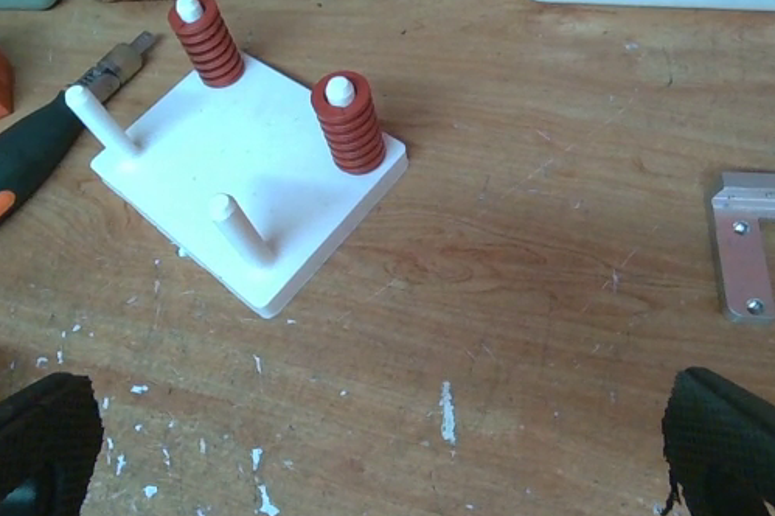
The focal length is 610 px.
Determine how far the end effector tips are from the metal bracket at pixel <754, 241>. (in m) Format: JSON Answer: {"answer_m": 0.260}
